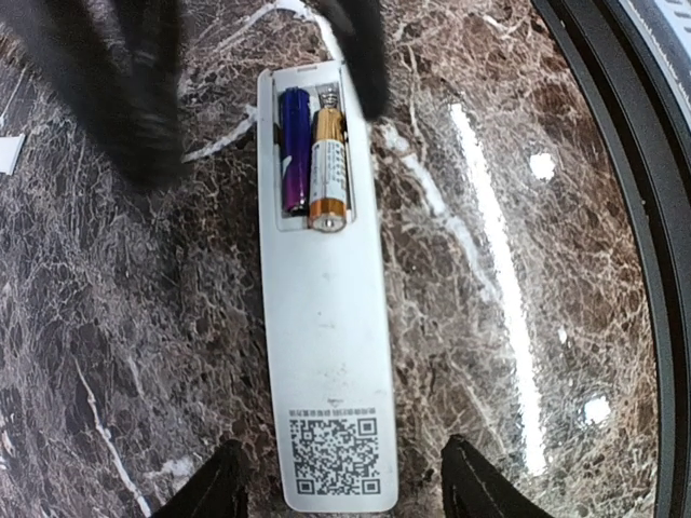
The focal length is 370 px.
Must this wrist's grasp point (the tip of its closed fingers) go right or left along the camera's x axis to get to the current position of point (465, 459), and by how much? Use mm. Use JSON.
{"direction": "right", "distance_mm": 28}

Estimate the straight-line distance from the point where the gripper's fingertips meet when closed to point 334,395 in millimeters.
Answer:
18

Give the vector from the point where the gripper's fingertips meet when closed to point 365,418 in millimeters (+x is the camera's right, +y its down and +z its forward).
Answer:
(6, -10, 5)

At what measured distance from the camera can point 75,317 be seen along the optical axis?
0.460ft

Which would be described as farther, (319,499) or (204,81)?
(204,81)

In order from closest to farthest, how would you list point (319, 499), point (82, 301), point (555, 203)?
point (319, 499) < point (555, 203) < point (82, 301)

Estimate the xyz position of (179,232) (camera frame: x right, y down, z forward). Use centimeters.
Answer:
(-6.1, -1.1, 13.6)

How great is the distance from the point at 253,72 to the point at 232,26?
3.5 cm

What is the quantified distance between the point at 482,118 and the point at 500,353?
0.085 meters

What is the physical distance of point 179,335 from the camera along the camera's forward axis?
13.1cm

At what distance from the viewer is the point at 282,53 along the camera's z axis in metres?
0.141

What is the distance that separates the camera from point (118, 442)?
13.0 cm

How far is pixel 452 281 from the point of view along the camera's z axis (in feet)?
0.392

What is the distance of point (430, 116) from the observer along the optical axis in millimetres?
128

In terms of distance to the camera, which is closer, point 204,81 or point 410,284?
point 410,284

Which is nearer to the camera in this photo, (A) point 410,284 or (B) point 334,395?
(B) point 334,395

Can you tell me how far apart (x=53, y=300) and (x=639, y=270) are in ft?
0.843

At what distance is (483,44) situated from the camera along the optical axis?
0.421 feet

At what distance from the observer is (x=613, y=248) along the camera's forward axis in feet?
0.366

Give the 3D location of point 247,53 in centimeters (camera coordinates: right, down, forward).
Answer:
(-3.9, -9.2, 14.4)

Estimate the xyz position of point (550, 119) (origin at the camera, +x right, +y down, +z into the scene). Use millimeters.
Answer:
(83, -55, 121)

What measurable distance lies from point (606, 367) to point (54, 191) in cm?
26.1

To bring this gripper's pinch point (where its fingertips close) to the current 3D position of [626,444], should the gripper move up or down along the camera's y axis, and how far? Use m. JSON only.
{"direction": "down", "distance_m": 0.017}

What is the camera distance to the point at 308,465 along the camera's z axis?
3.85 inches

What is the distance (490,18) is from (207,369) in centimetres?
18.7

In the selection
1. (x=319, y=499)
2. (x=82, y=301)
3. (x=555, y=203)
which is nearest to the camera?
(x=319, y=499)

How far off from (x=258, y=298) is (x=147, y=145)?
0.249 ft
